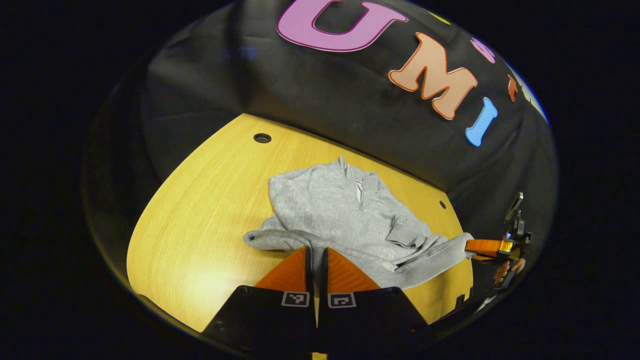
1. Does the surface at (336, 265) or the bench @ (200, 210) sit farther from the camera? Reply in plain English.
As for the surface at (336, 265) and the bench @ (200, 210), the farther away is the bench @ (200, 210).
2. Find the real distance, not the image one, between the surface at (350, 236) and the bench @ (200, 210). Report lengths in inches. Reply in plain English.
As the crow flies, the surface at (350, 236) to the bench @ (200, 210) is 11.6in.
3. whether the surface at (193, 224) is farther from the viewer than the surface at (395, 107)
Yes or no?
No.
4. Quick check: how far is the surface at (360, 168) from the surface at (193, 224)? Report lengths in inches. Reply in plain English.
The Euclidean distance from the surface at (360, 168) to the surface at (193, 224) measures 19.7in.
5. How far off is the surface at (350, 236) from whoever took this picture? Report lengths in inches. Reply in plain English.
The picture puts the surface at (350, 236) at a depth of 11.6in.
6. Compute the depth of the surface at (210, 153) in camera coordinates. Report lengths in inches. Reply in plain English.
Looking through the camera, the surface at (210, 153) is about 13.1in away.
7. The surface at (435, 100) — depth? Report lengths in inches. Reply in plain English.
The estimated depth of the surface at (435, 100) from the camera is 12.9in.
